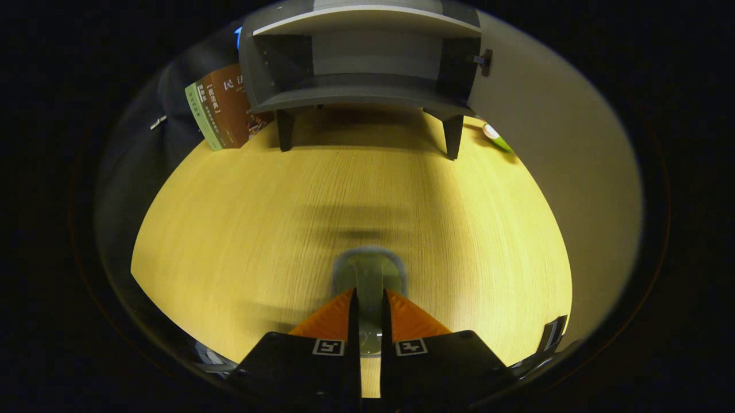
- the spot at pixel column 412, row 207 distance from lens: 240 millimetres
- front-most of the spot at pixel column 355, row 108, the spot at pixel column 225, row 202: The spot at pixel column 225, row 202
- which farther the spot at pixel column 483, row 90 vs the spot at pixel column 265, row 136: The spot at pixel column 265, row 136
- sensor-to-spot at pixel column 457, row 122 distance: 252 millimetres
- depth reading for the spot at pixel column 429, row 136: 344 millimetres
